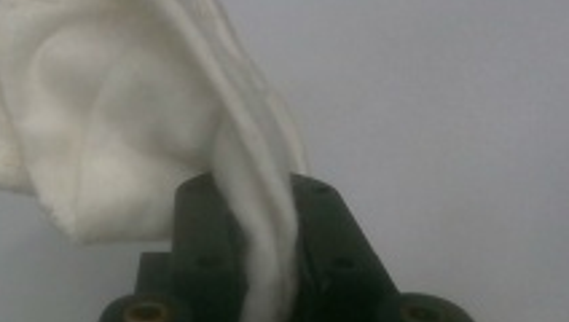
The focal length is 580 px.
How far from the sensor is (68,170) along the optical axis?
0.351ft

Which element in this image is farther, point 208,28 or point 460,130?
point 460,130

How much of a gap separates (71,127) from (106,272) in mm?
161

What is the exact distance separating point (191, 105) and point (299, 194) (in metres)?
0.025

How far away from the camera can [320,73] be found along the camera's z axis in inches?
13.08

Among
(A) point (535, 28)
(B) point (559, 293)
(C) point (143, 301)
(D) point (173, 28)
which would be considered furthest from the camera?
(A) point (535, 28)

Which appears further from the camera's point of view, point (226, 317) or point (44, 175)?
point (44, 175)

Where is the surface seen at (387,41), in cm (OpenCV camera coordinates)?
(5.8, -6.9, 35.6)

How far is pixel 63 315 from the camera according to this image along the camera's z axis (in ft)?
0.789

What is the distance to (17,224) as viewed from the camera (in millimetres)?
247

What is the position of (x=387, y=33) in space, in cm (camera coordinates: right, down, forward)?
(5.9, -7.4, 35.8)

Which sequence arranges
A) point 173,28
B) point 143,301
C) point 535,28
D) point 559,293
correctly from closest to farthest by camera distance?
point 143,301, point 173,28, point 559,293, point 535,28

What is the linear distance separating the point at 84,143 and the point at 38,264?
16.1 centimetres

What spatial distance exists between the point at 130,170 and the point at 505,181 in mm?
283

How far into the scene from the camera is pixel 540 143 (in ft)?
1.205

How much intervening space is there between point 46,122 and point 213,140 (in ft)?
0.106

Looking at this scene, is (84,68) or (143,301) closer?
(143,301)

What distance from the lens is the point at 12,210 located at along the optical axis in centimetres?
24.8

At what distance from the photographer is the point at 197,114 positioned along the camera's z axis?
10.4 centimetres

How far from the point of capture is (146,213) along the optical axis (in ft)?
0.368

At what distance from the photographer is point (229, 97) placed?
94 mm

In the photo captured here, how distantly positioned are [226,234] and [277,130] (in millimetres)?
28

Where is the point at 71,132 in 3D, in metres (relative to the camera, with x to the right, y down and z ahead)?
(-0.041, -0.006, 0.108)
